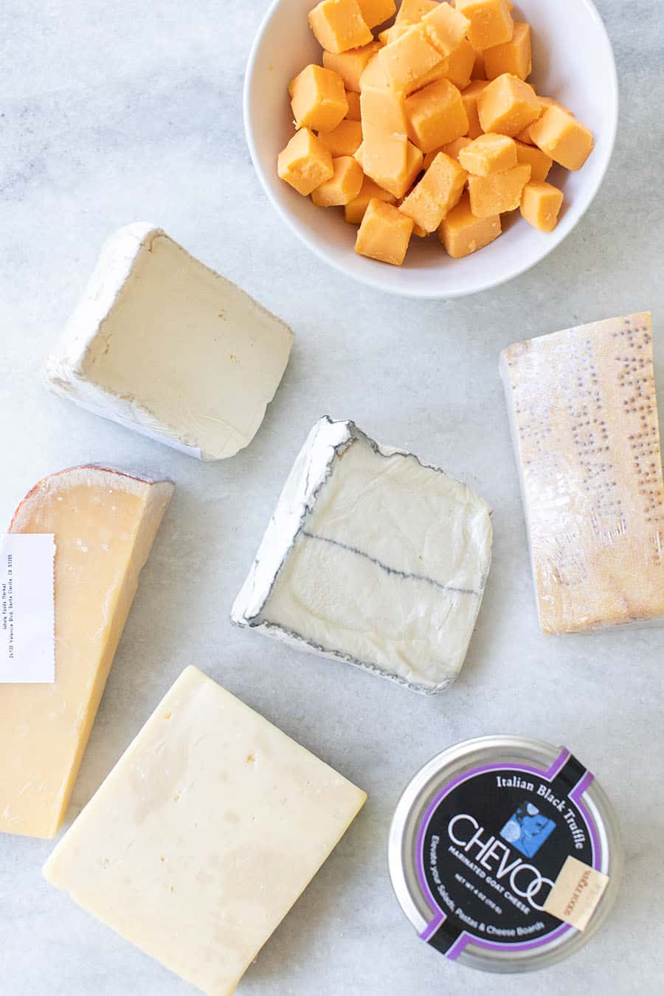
Relative to the camera, the orange cheddar cheese cube seen at [435, 193] sits at a depth of 414 mm.
Measured from the camera, the chevoo tin lid is 406 mm away.
From the lens, the tin's metal rim is about 408 mm away.
The point at [307, 561] is at a depth of 426 mm.
The image puts the point at [211, 370] at a depth of 434 mm.
Judging by eye, the point at [645, 97] is 468 mm from the camera.
